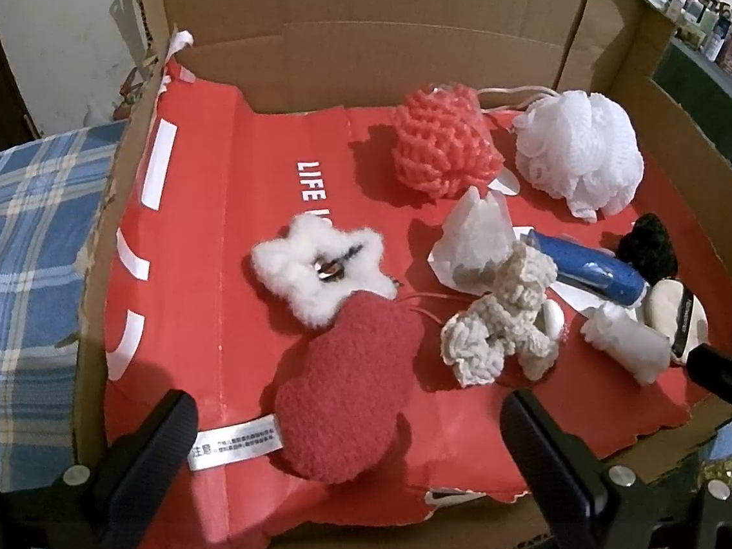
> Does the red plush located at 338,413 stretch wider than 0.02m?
yes
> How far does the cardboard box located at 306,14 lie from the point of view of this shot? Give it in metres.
0.194
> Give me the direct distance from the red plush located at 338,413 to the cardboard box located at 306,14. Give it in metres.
0.214
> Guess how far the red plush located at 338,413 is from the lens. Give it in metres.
0.127
